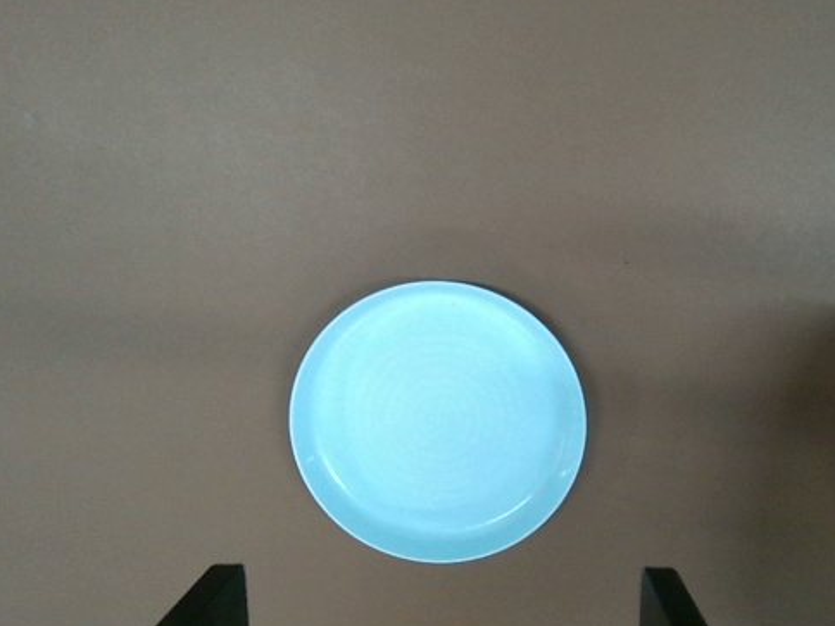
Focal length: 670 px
which way to nudge the arm for the blue plate at (440, 423), left or right
Left.
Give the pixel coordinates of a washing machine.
Not found.
